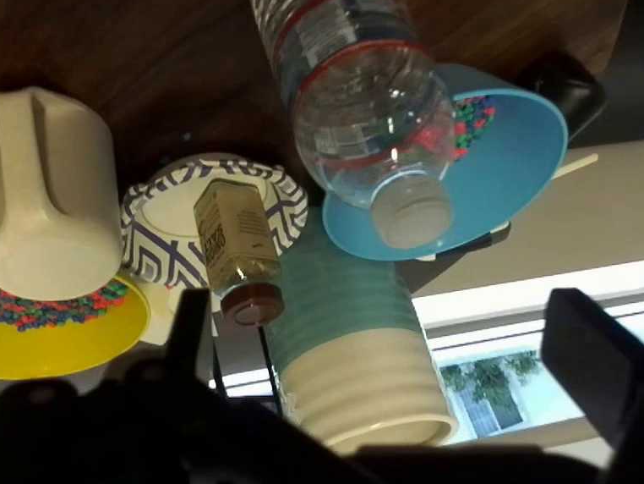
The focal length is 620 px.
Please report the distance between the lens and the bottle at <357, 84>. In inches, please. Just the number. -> 9.7
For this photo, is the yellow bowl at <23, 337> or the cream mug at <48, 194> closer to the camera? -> cream mug
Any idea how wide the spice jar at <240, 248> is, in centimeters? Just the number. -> 5.2
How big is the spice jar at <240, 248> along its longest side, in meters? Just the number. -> 0.105
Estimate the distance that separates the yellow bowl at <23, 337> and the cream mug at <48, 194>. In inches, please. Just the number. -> 9.3
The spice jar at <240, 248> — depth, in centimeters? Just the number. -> 41.5
